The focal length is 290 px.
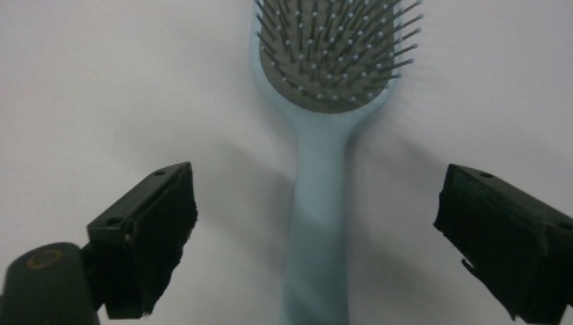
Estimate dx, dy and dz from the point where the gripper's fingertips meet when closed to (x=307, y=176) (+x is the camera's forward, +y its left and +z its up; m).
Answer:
(0.009, 0.000, 0.001)

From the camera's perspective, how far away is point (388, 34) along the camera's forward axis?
0.376 feet

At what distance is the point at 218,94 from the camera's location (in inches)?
5.75

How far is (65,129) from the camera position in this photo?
5.51 inches

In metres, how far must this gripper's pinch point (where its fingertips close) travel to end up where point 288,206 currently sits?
0.033

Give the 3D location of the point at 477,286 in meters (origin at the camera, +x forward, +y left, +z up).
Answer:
(0.140, -0.092, -0.060)

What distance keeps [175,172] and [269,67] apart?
0.061 meters

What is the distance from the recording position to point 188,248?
136 mm

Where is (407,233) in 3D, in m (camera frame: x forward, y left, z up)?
(0.142, -0.059, -0.035)

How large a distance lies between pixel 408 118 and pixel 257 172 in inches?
3.20

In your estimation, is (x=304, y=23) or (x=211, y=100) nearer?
(x=304, y=23)

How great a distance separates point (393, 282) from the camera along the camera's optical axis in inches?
5.45

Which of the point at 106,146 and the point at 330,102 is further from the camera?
the point at 106,146

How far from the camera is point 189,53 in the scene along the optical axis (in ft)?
0.485

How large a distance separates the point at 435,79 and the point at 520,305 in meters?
0.119

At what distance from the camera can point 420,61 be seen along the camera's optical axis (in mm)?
154

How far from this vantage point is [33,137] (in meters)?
0.139

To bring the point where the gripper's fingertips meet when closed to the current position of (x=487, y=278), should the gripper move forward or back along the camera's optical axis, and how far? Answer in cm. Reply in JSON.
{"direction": "back", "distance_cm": 3.8}

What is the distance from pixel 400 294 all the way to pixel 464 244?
0.068 metres

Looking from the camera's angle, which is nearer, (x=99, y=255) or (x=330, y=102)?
(x=99, y=255)

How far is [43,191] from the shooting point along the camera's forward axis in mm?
136

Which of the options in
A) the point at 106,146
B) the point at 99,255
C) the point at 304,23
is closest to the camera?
the point at 99,255

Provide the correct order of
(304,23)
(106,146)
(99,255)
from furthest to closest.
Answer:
(106,146), (304,23), (99,255)

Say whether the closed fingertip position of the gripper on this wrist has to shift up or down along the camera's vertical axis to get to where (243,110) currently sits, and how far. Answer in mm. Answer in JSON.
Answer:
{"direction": "up", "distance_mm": 32}

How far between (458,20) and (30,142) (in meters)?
0.226

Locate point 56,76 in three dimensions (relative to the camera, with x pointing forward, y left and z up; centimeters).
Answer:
(14.3, 11.3, 4.2)
